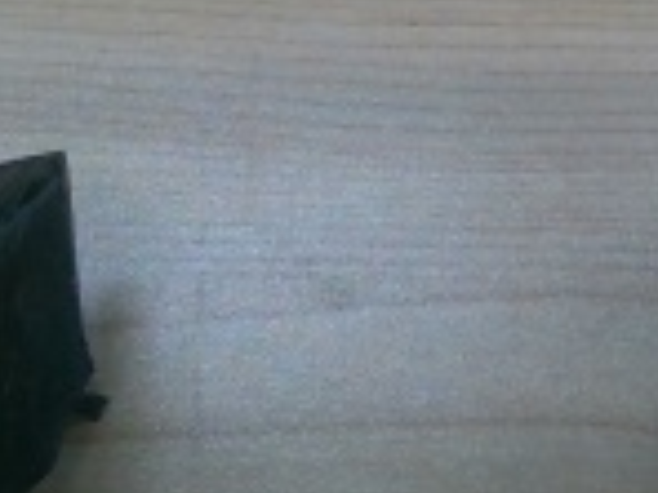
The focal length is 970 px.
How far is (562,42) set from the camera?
0.127 meters

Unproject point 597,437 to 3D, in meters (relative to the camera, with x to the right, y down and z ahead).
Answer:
(0.030, 0.021, 0.107)

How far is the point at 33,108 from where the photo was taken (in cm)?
12.6

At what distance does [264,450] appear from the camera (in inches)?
4.26

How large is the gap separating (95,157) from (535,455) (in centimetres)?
6.4

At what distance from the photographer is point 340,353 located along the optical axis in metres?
0.112

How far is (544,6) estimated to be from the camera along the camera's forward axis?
0.129 meters

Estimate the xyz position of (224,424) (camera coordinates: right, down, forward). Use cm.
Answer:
(-1.1, 2.0, 10.9)

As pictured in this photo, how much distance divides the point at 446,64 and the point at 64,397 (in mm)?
65

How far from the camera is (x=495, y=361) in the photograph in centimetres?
11.1

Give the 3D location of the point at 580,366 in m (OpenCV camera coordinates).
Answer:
(0.029, 0.014, 0.110)

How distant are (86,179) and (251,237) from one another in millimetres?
23

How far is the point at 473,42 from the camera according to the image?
12.7 cm

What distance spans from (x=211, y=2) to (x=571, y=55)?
0.049 metres

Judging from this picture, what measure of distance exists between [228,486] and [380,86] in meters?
0.053

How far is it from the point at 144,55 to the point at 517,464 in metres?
0.071

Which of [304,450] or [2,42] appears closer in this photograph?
[304,450]

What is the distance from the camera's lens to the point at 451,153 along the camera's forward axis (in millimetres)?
121

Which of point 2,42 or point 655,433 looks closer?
point 655,433

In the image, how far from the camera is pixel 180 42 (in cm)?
12.9
